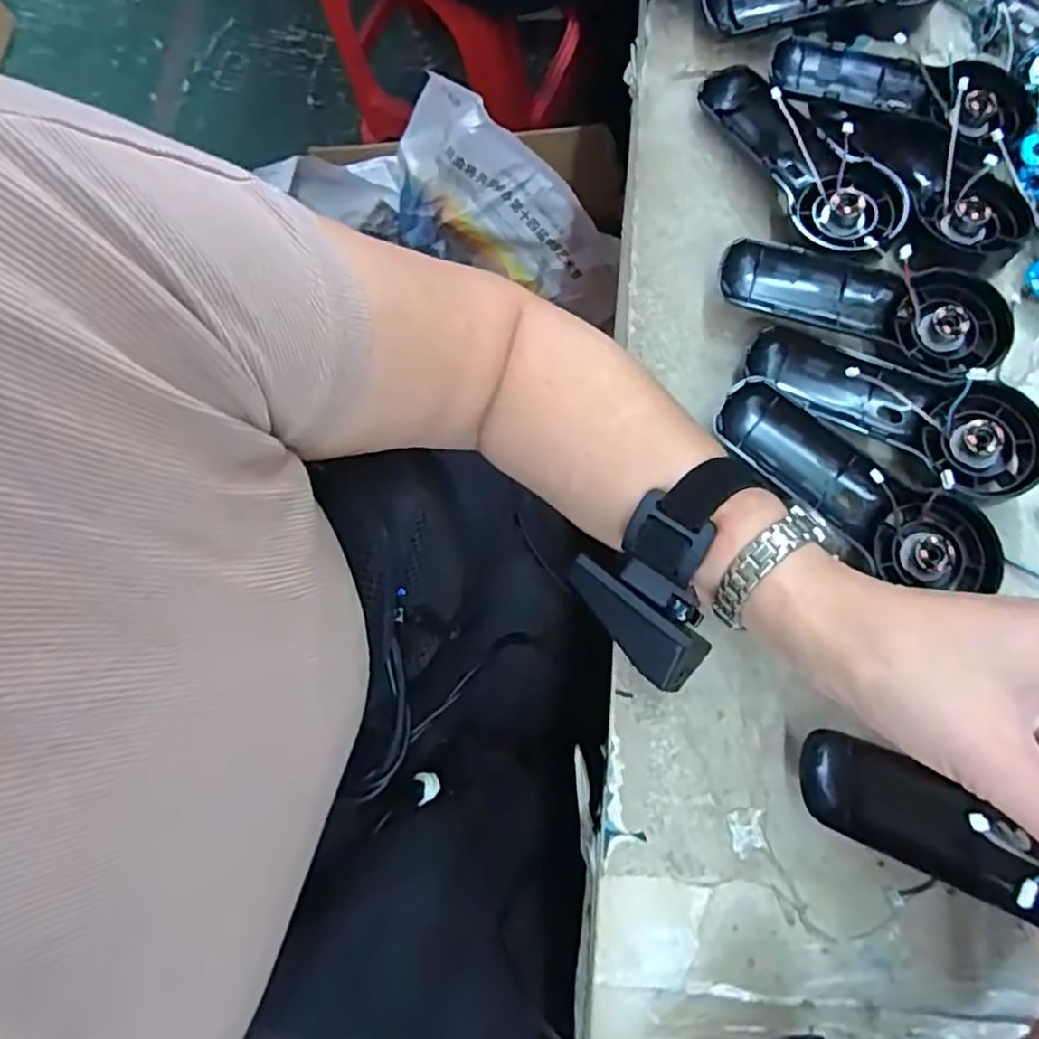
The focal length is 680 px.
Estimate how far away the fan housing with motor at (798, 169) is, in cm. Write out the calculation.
Opposite edges: (698, 89), (896, 241)
Physical size ≈ 14.5 cm
Size in the image = sqrt((896 - 698)^2 + (241 - 89)^2) = 250 px
Distance from the camera = focal length * physical size / size in the image = 680 * 14.5 / 250 = 39.4 cm
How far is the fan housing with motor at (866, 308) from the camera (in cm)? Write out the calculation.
Opposite edges: (719, 286), (1014, 333)
Physical size ≈ 16.3 cm
Size in the image = sqrt((1014 - 719)^2 + (333 - 286)^2) = 299 px
Distance from the camera = focal length * physical size / size in the image = 680 * 16.3 / 299 = 37.1 cm
